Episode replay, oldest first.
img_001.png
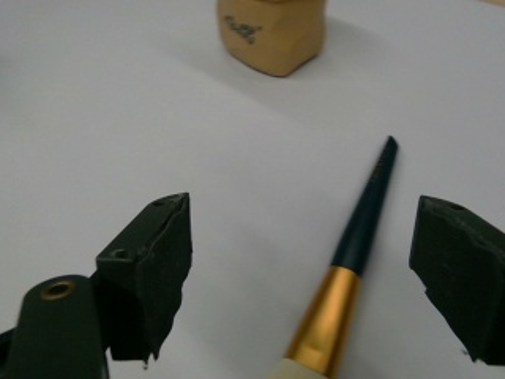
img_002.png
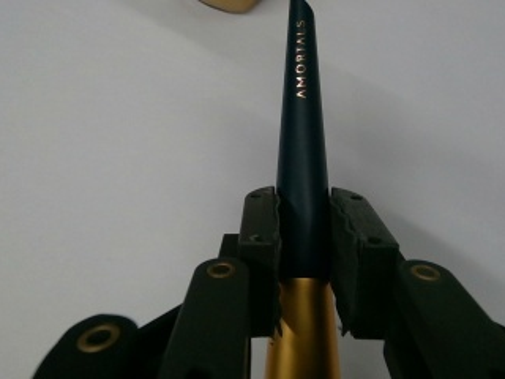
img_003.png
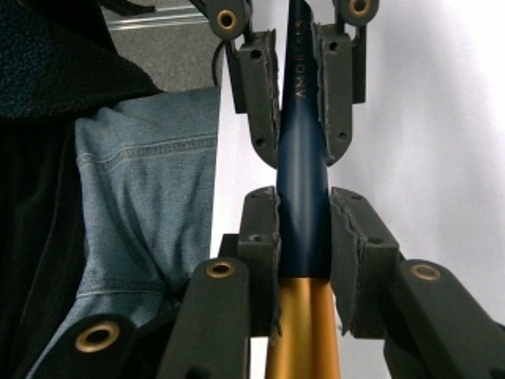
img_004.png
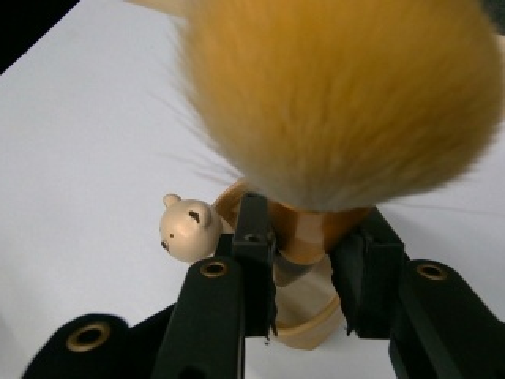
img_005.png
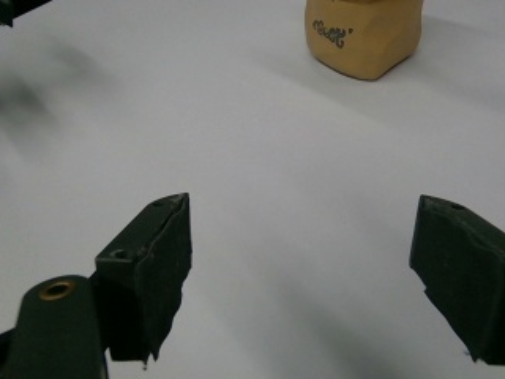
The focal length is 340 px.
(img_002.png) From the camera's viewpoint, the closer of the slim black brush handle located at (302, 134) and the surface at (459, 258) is the slim black brush handle located at (302, 134).
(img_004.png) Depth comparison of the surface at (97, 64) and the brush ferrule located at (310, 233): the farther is the surface at (97, 64).
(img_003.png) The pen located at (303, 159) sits 9cm from the camera.
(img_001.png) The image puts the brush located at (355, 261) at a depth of 16cm.
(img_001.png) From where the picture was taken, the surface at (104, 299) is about 7cm away.
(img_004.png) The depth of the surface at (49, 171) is 34cm.
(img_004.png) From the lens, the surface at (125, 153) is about 32cm away.
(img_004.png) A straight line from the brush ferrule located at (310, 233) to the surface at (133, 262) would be 22cm long.
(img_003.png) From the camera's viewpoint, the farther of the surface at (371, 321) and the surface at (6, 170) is the surface at (6, 170).
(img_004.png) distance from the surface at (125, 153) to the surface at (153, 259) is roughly 11cm
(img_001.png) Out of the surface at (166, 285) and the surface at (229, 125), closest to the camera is the surface at (166, 285).
